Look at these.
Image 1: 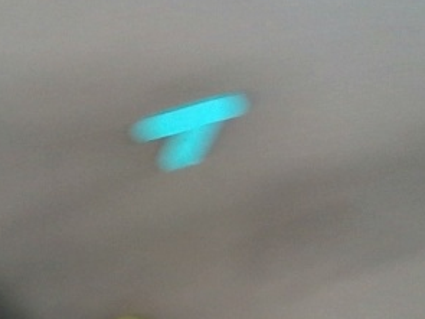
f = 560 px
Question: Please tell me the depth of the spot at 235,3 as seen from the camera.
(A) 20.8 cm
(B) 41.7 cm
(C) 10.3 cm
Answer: (A)

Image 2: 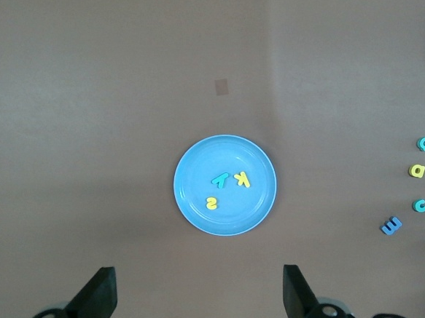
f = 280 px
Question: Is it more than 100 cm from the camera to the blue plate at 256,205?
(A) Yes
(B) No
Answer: (B)

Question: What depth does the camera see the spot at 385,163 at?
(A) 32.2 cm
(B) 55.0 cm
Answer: (B)

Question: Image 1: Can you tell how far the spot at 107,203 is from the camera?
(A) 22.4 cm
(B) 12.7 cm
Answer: (A)

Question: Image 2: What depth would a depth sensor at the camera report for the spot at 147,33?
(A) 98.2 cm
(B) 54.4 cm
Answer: (B)

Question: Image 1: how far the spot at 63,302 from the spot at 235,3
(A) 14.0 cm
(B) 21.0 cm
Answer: (A)

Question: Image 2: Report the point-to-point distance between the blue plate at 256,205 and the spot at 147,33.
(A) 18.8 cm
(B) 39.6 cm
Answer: (B)

